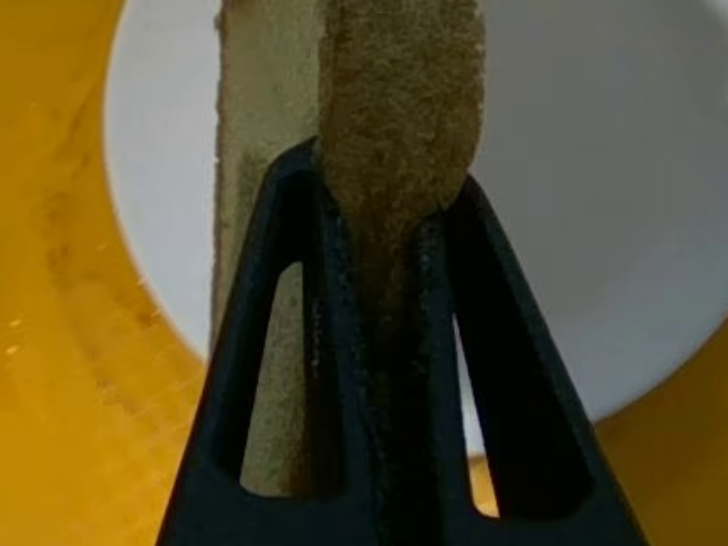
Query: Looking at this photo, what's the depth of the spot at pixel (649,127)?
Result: 13.1 inches
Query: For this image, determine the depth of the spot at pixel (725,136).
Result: 12.9 inches
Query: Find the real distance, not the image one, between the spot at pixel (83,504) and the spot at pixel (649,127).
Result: 8.6 inches
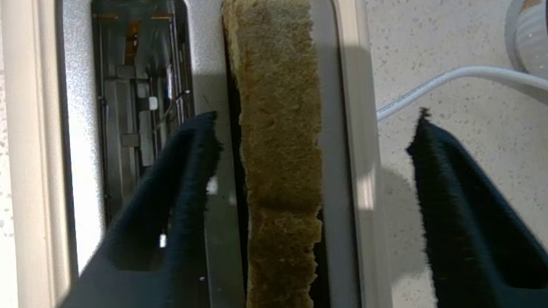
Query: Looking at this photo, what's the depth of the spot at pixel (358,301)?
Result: 6.8 inches
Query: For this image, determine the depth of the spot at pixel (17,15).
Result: 5.8 inches
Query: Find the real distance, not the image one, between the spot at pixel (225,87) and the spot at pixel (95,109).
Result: 1.6 inches
